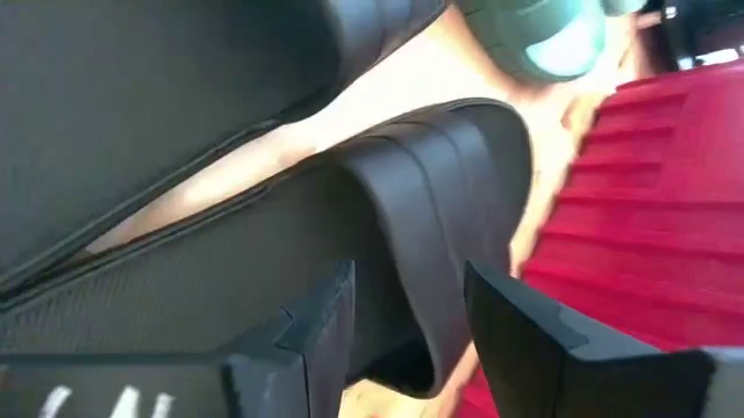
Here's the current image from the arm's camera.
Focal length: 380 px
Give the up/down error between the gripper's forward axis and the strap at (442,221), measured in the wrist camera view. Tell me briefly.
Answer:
The strap at (442,221) is 4 millimeters up.
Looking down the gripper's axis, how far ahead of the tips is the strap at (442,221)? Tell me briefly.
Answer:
30 millimeters ahead.
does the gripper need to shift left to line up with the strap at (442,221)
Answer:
no
